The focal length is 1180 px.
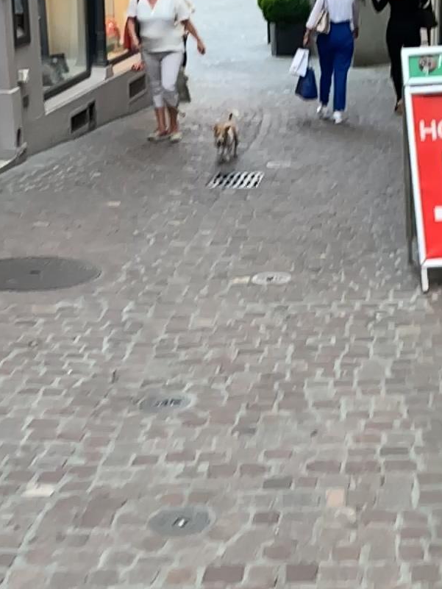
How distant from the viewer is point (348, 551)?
10.4ft

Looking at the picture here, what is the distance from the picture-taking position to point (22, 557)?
3.25 metres

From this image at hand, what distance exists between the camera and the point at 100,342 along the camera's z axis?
16.2 ft

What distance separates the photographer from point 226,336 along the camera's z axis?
4916 millimetres

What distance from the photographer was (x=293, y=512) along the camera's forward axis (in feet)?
11.2
